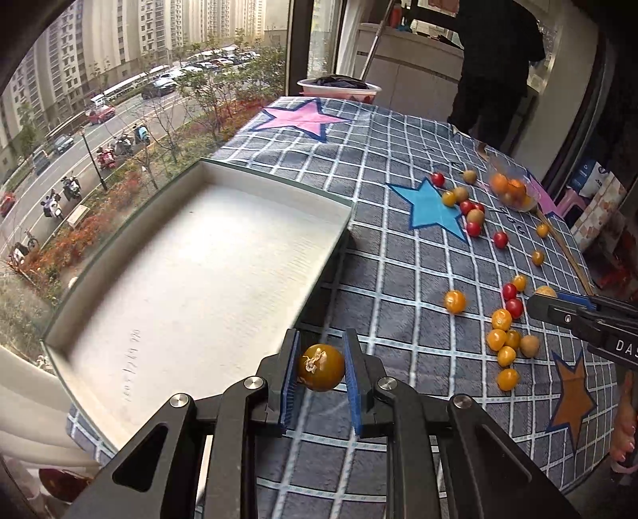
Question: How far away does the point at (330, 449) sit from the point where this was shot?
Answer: around 142 mm

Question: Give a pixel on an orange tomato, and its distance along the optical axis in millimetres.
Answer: (322, 367), 102 mm

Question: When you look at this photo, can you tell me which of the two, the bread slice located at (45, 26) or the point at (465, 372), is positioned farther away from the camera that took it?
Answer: not found

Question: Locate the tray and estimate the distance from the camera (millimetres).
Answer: (191, 288), 199 mm

